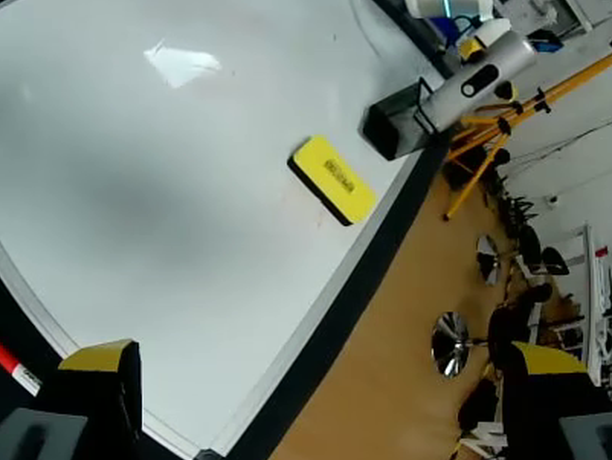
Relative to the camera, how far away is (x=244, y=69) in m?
0.376

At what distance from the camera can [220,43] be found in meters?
0.367

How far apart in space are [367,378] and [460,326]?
710 mm

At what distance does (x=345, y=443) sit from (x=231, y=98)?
4.297ft

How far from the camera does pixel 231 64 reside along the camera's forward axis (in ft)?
1.205

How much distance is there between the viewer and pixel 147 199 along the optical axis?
27.3cm

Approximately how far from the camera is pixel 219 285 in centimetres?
28.9

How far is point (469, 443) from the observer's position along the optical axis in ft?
4.683

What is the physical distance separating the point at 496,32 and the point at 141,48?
476 millimetres

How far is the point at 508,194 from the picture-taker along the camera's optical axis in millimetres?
2534

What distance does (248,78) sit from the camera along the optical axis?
1.230 ft

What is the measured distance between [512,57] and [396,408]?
1.453 metres

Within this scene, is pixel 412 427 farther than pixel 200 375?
Yes

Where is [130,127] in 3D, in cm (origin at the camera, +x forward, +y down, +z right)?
(27.9, -10.0, -17.9)

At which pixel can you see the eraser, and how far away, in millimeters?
(334, 179), 365 millimeters

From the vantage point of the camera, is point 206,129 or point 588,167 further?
point 588,167

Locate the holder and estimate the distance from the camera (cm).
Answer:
(394, 119), 41.8 cm

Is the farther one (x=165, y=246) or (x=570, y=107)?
(x=570, y=107)

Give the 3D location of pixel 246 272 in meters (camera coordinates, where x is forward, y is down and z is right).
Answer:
(0.306, 0.041, -0.058)
